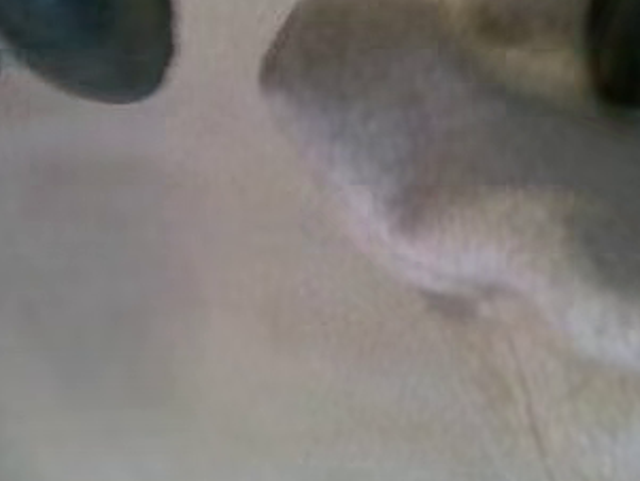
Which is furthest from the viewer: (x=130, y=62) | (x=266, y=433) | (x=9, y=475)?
(x=9, y=475)

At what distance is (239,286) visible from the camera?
0.291 m

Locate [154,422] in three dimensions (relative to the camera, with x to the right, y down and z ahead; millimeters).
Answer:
(-67, 72, 350)

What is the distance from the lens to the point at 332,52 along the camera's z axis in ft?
0.312

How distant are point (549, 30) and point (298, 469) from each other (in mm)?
238

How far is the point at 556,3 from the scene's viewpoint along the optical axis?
9.7cm

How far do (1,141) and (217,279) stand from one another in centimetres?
11.4

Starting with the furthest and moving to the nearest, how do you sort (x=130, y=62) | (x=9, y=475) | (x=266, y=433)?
(x=9, y=475) > (x=266, y=433) > (x=130, y=62)

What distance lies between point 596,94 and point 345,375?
0.193 metres

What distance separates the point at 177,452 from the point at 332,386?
96 millimetres

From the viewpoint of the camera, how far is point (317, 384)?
0.939 feet

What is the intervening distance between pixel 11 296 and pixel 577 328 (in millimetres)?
326

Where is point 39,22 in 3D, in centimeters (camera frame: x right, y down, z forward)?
(-2.5, -1.9, 7.5)

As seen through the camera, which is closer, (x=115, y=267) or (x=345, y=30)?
(x=345, y=30)

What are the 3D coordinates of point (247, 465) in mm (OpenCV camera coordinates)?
(-27, 82, 324)

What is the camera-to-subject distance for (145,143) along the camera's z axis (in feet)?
0.951

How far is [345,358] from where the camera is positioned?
0.275 metres

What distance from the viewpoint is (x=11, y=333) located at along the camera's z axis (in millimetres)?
388

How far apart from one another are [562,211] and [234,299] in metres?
0.210

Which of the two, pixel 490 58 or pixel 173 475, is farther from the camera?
pixel 173 475

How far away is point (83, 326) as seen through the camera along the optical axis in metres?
0.352

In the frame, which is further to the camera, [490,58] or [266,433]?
[266,433]

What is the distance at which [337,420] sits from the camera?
0.288m
